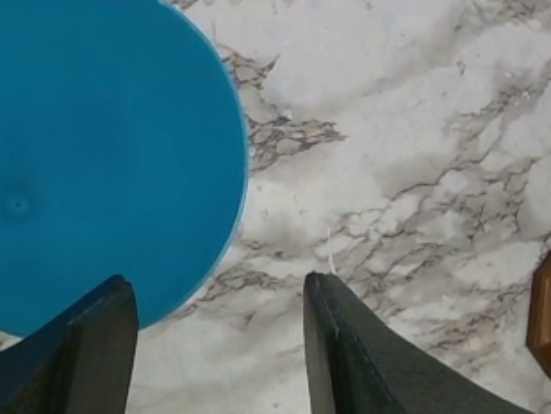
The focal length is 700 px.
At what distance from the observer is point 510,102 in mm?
456

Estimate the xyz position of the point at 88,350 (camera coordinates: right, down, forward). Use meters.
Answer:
(-0.028, 0.021, 0.103)

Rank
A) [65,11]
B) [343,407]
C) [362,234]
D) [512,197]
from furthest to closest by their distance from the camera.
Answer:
[512,197] → [362,234] → [65,11] → [343,407]

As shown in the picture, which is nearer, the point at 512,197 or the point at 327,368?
the point at 327,368

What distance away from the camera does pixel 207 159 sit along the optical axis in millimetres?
183

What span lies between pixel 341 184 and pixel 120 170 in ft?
0.65

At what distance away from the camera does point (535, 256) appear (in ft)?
1.49

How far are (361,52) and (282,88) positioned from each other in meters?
0.06

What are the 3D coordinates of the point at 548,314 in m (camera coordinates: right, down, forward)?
(0.169, 0.067, 0.438)

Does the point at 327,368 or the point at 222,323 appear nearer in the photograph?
the point at 327,368

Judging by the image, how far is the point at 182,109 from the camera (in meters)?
0.18

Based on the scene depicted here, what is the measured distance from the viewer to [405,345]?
0.10 metres

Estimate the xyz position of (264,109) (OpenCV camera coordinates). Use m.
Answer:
(-0.006, -0.051, 0.367)

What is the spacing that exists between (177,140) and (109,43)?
0.101ft

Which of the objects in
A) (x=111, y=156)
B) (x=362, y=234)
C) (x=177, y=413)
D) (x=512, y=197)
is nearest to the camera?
(x=111, y=156)

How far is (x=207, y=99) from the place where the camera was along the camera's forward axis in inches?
7.02

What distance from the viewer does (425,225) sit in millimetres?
412

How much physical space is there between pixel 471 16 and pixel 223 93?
0.32 metres

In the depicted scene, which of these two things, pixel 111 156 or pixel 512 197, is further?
pixel 512 197

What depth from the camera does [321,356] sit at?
113mm

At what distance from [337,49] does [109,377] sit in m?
0.31

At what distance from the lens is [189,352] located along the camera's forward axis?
33.5 cm

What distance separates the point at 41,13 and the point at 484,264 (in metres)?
0.33
